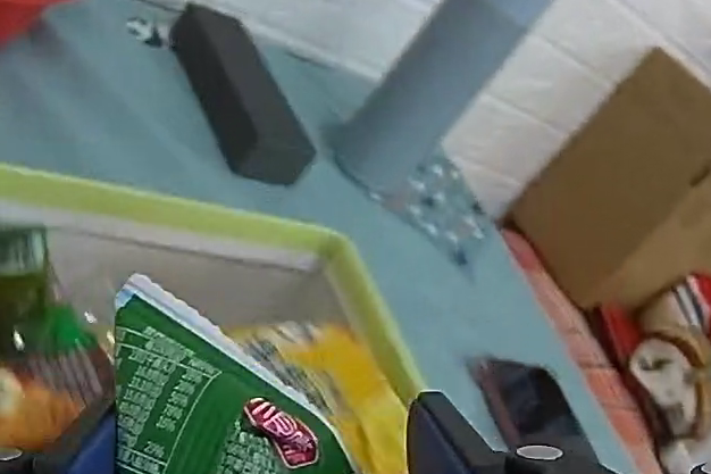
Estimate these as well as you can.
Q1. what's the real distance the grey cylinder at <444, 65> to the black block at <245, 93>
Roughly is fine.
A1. Approx. 13 centimetres

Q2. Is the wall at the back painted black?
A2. No, the wall is white.

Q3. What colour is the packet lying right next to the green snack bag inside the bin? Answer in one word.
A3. Yellow

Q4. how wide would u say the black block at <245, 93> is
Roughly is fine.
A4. Approx. 5 centimetres

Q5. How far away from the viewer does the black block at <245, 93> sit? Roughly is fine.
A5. Approx. 52 centimetres

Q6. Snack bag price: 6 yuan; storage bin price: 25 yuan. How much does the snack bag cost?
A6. The snack bag costs 6 yuan.

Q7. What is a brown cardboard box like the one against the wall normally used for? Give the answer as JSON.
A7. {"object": "cardboard box", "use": "storing or shipping items"}

